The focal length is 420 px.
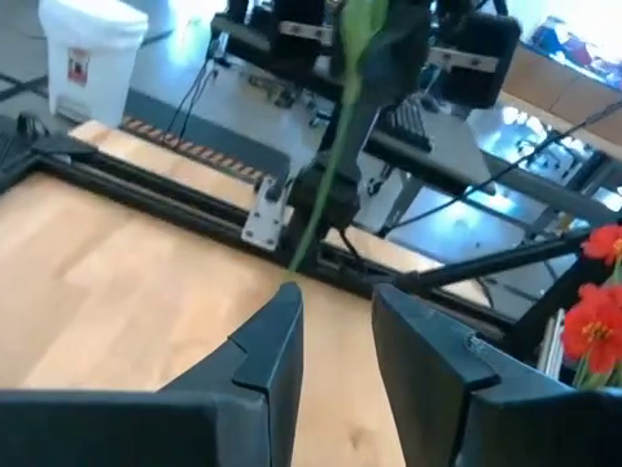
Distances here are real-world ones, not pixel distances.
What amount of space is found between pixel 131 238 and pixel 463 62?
1.361ft

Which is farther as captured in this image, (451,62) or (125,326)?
(125,326)

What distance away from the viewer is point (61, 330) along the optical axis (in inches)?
15.15

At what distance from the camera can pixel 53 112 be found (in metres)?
2.193

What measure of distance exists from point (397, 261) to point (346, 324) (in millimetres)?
200

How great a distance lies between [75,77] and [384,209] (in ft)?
5.937

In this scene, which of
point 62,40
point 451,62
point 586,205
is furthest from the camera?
point 586,205

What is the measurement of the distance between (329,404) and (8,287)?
342mm

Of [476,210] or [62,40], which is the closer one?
[62,40]

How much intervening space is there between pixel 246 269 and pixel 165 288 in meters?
0.115

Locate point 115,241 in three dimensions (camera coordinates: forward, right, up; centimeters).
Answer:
(50.0, -23.6, -1.0)

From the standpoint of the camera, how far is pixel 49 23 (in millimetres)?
1929

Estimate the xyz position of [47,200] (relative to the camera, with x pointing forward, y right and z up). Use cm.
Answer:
(50.7, -32.7, 4.1)

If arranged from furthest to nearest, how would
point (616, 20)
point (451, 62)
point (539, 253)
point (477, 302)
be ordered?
point (616, 20) → point (477, 302) → point (539, 253) → point (451, 62)

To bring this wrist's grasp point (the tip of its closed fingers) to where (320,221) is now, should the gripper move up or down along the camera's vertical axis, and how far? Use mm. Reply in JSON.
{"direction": "up", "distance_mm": 36}

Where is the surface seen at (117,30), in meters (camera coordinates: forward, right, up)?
(1.947, -0.914, 0.956)

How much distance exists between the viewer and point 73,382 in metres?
0.352

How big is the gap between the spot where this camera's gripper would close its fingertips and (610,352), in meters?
0.201

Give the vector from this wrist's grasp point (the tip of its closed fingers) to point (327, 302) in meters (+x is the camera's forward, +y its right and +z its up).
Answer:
(0.456, 0.014, -0.073)

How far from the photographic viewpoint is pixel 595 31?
7.605 feet

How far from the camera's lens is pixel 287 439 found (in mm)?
83

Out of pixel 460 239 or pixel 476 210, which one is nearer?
pixel 460 239

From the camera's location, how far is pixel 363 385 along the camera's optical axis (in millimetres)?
476

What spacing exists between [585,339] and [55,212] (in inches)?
21.22

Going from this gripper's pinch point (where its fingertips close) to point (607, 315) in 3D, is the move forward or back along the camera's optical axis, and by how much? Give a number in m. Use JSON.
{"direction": "forward", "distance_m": 0.129}

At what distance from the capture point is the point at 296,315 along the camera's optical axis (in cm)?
8.7

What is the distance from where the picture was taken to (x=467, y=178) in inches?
40.66
